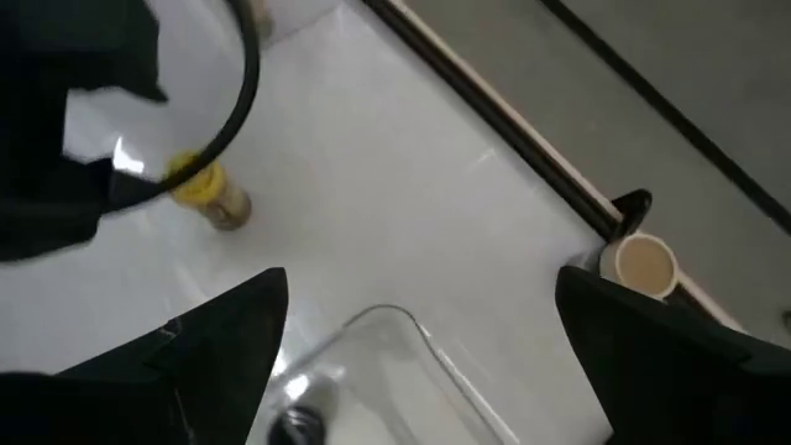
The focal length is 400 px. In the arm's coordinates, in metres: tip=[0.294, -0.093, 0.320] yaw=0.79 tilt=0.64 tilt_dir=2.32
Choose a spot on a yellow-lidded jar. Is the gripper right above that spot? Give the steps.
Yellow-lidded jar: at (210, 193)
Going straight down, the gripper lands at: (393, 326)
Error right in the image ≈ -0.160 m
Error up in the image ≈ 0.106 m
Image right, in the arm's axes = (cos(yaw), sin(yaw)) = (cos(0.79), sin(0.79)) = (0.704, 0.710)
Image up, in the arm's axes = (-sin(yaw), cos(yaw)) = (-0.710, 0.704)
Move = error right × image right + error up × image up = -0.160 × (0.704, 0.710) + 0.106 × (-0.710, 0.704) = (-0.188, -0.039) m
New position = tip + move = (0.294, -0.093) + (-0.188, -0.039) = (0.106, -0.132) m
Distance to move = √((-0.188)² + (-0.039)²) = 0.192 m
Lined up (within 0.02 m)? 0.192 ≥ 0.02, so no
